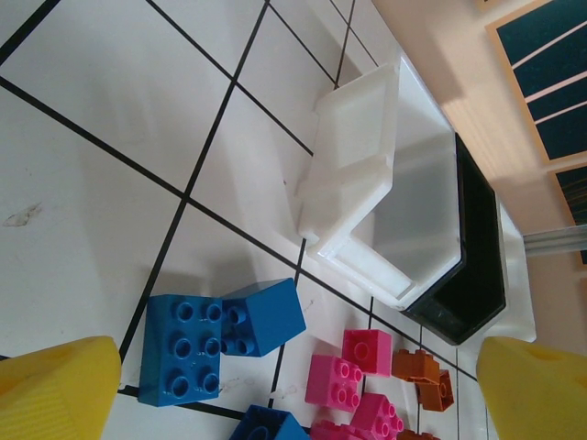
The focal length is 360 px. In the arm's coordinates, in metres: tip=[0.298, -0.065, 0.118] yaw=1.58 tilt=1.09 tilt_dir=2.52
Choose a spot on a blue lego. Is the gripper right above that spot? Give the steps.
Blue lego: at (180, 366)
Spot straight below the gripper: (115, 351)
Offset right in the image ≈ 0.022 m
Offset up in the image ≈ -0.007 m
Image right, in the arm's axes = (cos(yaw), sin(yaw)) = (cos(1.58), sin(1.58)) = (-0.009, 1.000)
Image up, in the arm's axes = (-sin(yaw), cos(yaw)) = (-1.000, -0.009)
Move = offset right × image right + offset up × image up = 0.022 × (-0.009, 1.000) + (-0.007) × (-1.000, -0.009) = (0.007, 0.022) m
New position = tip + move = (0.298, -0.065) + (0.007, 0.022) = (0.305, -0.043) m
Length of the move = √(0.007² + 0.022²) = 0.023 m
Lined up (within 0.02 m)? 0.023 ≥ 0.02, so no
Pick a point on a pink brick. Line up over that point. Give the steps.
Pink brick: at (335, 378)
Spot straight below the gripper: (115, 351)
Offset right in the image ≈ 0.138 m
Offset up in the image ≈ -0.018 m
Image right, in the arm's axes = (cos(yaw), sin(yaw)) = (cos(1.58), sin(1.58)) = (-0.009, 1.000)
Image up, in the arm's axes = (-sin(yaw), cos(yaw)) = (-1.000, -0.009)
Move = offset right × image right + offset up × image up = 0.138 × (-0.009, 1.000) + (-0.018) × (-1.000, -0.009) = (0.017, 0.138) m
New position = tip + move = (0.298, -0.065) + (0.017, 0.138) = (0.315, 0.073) m
Length of the move = √(0.017² + 0.138²) = 0.139 m
Lined up before the move (within 0.02 m)? 0.139 ≥ 0.02, so no
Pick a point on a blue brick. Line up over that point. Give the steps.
Blue brick: at (263, 423)
Spot straight below the gripper: (115, 351)
Offset right in the image ≈ 0.076 m
Offset up in the image ≈ -0.038 m
Image right, in the arm's axes = (cos(yaw), sin(yaw)) = (cos(1.58), sin(1.58)) = (-0.009, 1.000)
Image up, in the arm's axes = (-sin(yaw), cos(yaw)) = (-1.000, -0.009)
Move = offset right × image right + offset up × image up = 0.076 × (-0.009, 1.000) + (-0.038) × (-1.000, -0.009) = (0.037, 0.076) m
New position = tip + move = (0.298, -0.065) + (0.037, 0.076) = (0.335, 0.011) m
Length of the move = √(0.037² + 0.076²) = 0.085 m
Lined up before the move (within 0.02 m)? 0.085 ≥ 0.02, so no
